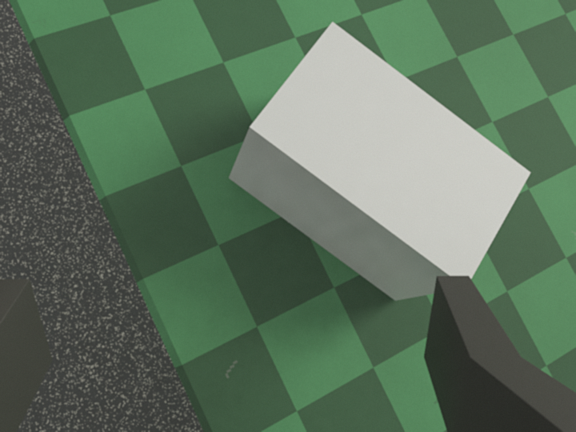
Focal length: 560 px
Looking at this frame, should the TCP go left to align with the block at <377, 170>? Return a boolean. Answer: false
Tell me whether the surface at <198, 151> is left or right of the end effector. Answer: The answer is left.
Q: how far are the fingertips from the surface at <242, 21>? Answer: The gap is 10.2 cm.
